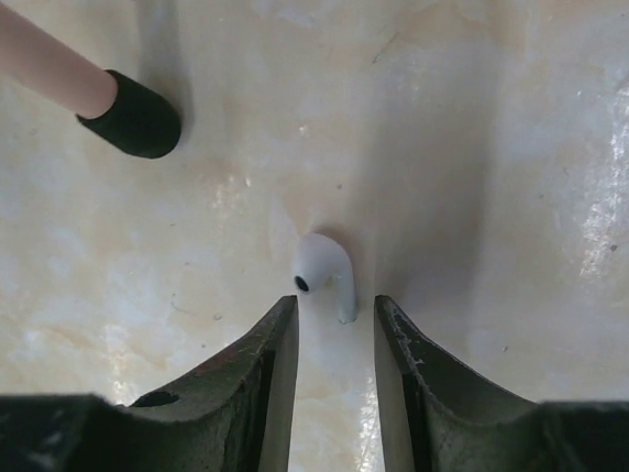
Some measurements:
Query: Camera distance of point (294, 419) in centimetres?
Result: Roughly 18.0 cm from the viewpoint.
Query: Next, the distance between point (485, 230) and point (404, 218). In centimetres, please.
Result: I'd say 2.3 cm.
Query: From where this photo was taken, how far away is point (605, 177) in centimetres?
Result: Approximately 11.5 cm.
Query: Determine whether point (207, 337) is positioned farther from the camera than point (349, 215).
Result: yes
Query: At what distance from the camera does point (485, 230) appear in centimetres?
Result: Its depth is about 13.1 cm.
